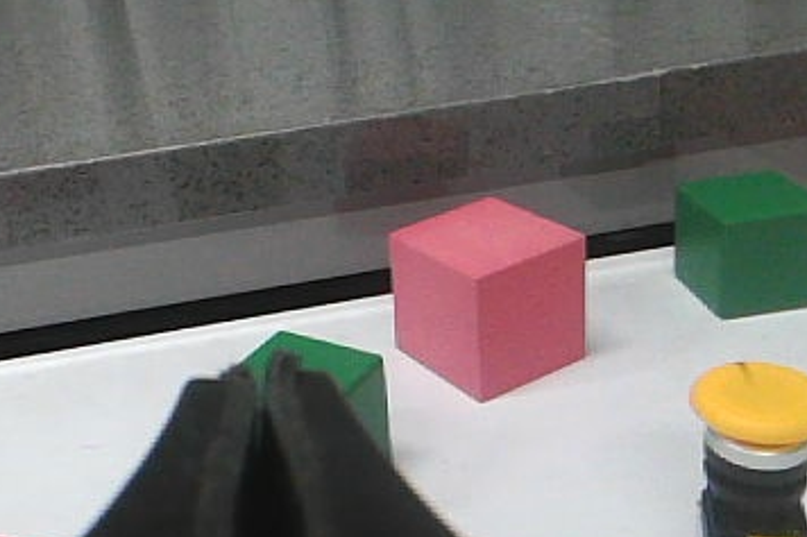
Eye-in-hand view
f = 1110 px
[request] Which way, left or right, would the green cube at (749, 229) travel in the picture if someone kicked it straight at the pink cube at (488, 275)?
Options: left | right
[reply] left
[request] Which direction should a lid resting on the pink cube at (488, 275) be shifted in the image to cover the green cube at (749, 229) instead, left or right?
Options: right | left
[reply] right
